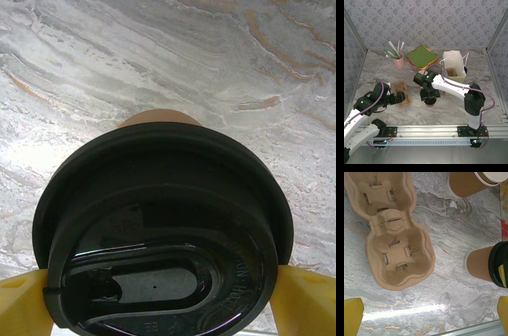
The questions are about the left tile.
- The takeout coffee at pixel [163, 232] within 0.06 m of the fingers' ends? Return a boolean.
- True
